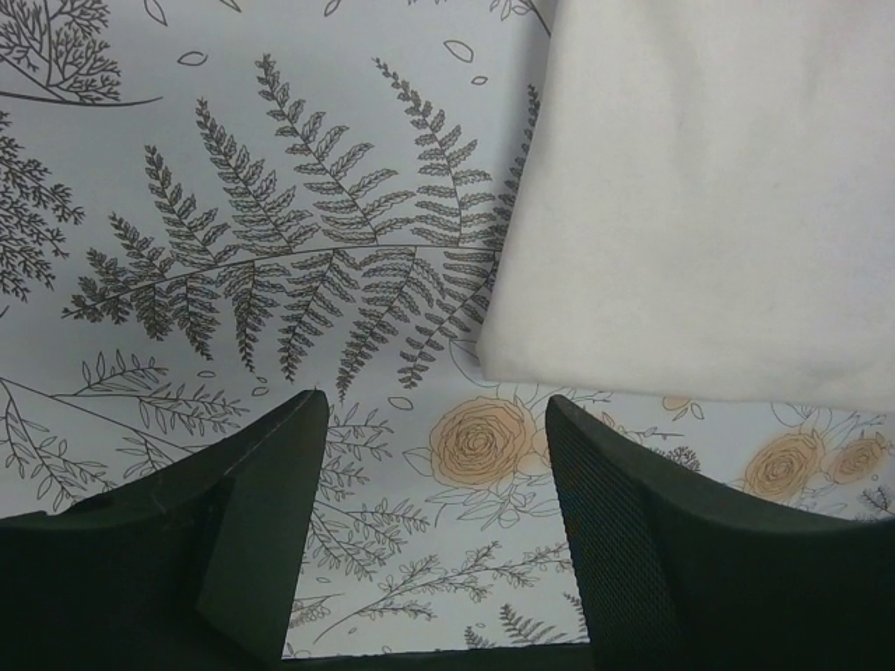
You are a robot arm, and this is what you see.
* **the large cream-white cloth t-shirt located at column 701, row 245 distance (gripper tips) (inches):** 4.0
